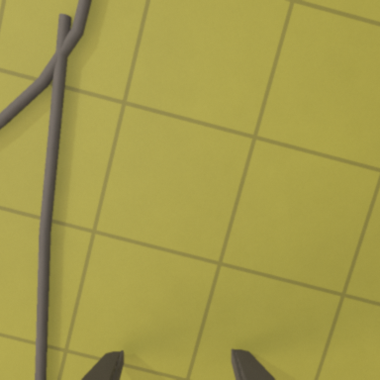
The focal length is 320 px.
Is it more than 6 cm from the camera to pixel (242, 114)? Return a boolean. True
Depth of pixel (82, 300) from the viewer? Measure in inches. About 3.6 in.
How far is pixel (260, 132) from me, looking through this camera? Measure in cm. 8.7 cm, roughly.
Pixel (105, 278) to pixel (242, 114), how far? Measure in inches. Just about 2.3 in.
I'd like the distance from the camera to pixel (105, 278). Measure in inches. Around 3.6 in.
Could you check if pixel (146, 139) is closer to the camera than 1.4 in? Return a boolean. False
